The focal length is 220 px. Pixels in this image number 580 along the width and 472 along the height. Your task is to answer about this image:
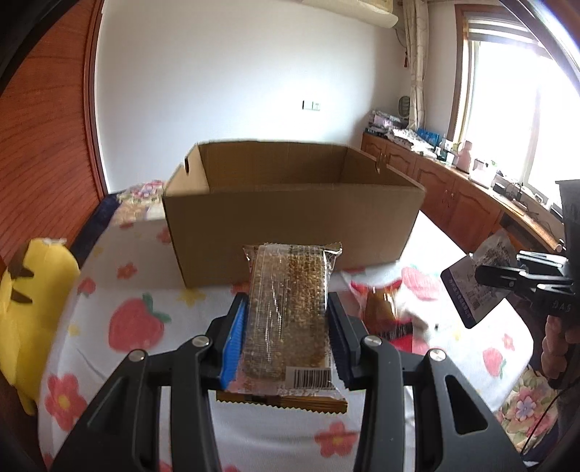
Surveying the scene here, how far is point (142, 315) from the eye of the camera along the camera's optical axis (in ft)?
0.657

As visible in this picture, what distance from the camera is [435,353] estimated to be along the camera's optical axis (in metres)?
0.061

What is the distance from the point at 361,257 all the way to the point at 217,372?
25.2 centimetres

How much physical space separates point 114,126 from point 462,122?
3.000m

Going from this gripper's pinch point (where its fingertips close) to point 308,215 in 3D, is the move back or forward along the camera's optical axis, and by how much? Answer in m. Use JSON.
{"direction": "forward", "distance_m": 0.091}

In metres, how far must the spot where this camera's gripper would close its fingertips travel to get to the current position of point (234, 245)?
0.110

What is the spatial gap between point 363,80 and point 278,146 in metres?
1.995

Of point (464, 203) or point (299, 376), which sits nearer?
point (299, 376)

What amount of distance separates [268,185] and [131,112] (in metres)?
1.805

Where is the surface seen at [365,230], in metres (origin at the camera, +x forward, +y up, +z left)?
(0.254, 0.013, -0.091)

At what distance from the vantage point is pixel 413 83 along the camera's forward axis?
1395 mm

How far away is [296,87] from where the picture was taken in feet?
5.200

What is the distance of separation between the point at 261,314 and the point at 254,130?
76.04 inches

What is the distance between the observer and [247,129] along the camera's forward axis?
172.1 cm

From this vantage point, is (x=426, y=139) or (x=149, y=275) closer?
(x=149, y=275)

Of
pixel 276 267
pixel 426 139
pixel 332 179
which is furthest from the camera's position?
pixel 426 139

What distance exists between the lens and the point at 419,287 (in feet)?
0.904

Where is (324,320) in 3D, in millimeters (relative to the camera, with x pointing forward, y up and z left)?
(98, -37, -17)

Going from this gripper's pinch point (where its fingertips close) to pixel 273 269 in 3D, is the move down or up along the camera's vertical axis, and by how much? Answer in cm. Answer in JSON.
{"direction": "up", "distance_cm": 2.0}

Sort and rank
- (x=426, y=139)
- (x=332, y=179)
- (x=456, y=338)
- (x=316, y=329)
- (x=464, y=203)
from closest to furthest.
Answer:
(x=316, y=329)
(x=456, y=338)
(x=332, y=179)
(x=464, y=203)
(x=426, y=139)

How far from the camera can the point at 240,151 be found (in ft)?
1.243

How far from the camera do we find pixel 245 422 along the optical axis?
0.133 meters

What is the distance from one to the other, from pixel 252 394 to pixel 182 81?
78.14 inches

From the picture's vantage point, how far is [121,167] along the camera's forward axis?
1520mm

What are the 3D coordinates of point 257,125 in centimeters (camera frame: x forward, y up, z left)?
(171.8, 98.9, 26.5)

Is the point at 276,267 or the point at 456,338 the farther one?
the point at 456,338

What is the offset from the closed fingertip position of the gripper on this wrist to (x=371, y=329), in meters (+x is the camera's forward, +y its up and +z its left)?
(0.065, -0.052, -0.082)
